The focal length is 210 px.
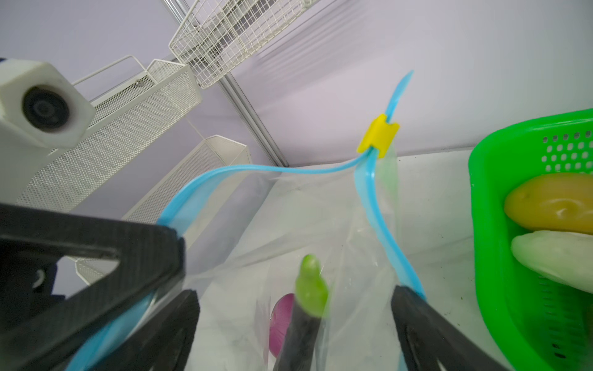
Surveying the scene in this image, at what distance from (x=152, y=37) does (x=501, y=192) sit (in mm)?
685

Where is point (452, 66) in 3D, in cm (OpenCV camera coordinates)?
(25.4, -16.9, 33.1)

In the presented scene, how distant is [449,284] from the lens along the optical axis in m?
0.257

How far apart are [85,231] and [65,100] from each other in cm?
8.8

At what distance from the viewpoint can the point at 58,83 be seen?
0.343 feet

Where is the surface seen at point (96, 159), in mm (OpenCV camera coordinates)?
(-282, -27, 297)

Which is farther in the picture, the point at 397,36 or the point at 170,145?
the point at 170,145

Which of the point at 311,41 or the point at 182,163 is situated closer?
the point at 311,41

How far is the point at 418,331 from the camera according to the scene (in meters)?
0.077

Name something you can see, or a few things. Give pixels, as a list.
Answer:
- blue zipper (375,206)
- zip-top bag (320,218)
- purple onion (280,324)
- dark eggplant (301,317)

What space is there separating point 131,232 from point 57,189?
0.328 m

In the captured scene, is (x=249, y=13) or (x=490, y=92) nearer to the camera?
(x=490, y=92)

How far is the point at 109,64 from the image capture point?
397 mm

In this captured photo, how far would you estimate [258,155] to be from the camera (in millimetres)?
667

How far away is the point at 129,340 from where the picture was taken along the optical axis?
0.065 meters

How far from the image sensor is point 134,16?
44.0 centimetres

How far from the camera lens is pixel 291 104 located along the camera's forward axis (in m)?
0.550

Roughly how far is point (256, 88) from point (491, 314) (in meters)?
0.587
